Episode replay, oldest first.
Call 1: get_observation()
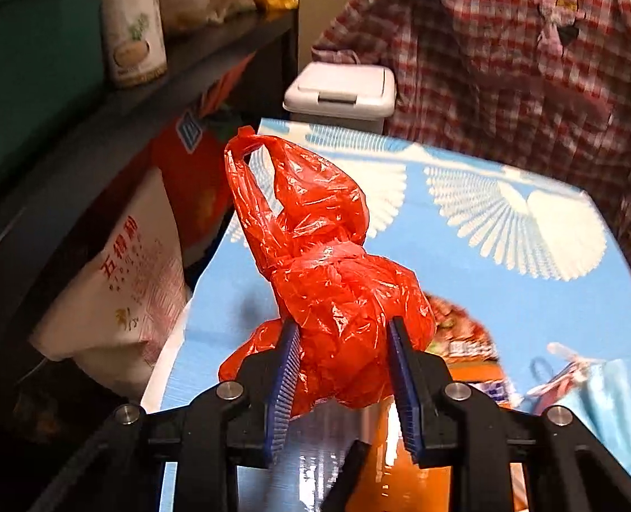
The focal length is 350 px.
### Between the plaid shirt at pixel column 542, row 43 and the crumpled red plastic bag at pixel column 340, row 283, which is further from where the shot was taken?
the plaid shirt

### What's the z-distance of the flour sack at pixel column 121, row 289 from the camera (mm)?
about 320mm

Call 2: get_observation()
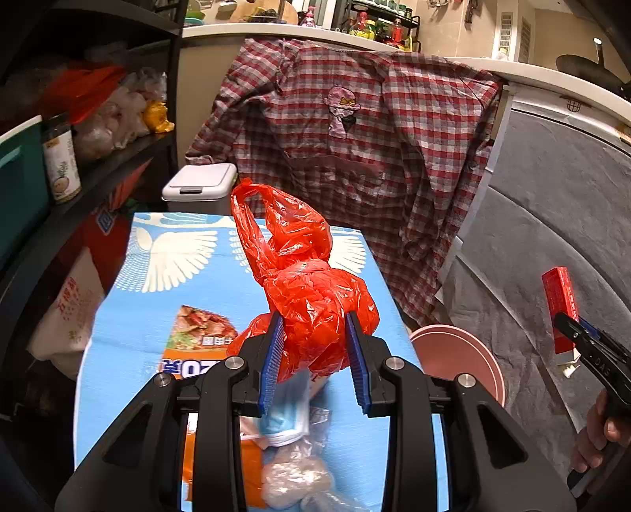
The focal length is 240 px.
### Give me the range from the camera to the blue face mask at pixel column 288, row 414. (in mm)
about 151mm

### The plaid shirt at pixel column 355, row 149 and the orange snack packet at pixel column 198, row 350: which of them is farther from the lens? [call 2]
the plaid shirt

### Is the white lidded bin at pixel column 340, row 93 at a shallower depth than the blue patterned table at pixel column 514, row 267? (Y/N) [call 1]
N

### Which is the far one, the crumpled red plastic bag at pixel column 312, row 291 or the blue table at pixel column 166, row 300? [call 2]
the blue table

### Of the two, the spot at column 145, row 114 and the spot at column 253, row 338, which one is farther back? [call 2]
the spot at column 145, row 114

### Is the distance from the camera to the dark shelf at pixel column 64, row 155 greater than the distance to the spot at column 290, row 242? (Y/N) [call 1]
Y

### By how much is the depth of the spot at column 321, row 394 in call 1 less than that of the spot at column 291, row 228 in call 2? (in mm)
35mm

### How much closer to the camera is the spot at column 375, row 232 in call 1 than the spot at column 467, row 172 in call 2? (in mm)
147mm

